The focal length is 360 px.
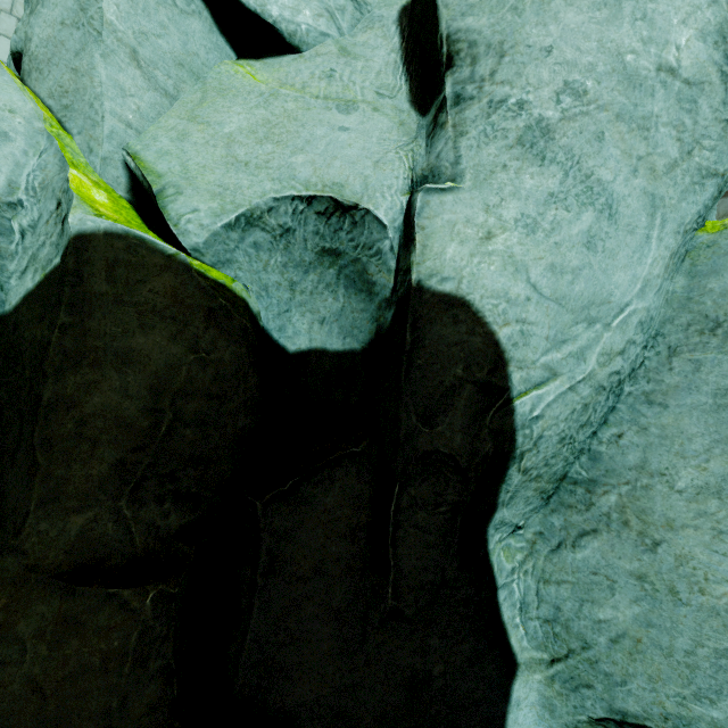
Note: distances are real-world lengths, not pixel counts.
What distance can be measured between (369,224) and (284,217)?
542 millimetres

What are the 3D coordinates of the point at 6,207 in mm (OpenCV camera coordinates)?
(-1932, -845, 1966)

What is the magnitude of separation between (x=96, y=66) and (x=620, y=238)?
10.8ft

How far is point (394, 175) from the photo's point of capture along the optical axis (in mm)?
2303

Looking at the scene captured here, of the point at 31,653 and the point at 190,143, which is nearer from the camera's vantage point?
the point at 31,653

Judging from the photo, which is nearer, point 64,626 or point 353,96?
point 64,626

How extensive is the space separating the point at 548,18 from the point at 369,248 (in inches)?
64.6

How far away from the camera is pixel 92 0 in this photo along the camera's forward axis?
2.16 m

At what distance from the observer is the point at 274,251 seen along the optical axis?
2.40m

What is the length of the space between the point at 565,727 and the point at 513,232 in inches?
120

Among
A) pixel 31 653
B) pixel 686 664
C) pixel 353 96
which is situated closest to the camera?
pixel 31 653

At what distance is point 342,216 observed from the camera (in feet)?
7.59

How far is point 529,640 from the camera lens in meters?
2.38

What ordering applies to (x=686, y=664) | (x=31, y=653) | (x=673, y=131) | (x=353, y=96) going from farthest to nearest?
(x=353, y=96)
(x=673, y=131)
(x=686, y=664)
(x=31, y=653)

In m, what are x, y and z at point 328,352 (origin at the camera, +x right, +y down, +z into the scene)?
(-0.25, -0.08, 2.59)

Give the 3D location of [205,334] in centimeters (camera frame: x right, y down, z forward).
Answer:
(-88, -16, 203)

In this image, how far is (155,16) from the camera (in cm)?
234

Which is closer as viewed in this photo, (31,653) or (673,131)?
(31,653)

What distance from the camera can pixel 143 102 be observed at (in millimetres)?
2354

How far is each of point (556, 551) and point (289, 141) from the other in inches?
126

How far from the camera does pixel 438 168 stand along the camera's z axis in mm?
2207

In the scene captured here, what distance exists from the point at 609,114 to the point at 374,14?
1961 millimetres

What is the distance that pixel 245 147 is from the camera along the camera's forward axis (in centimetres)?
236
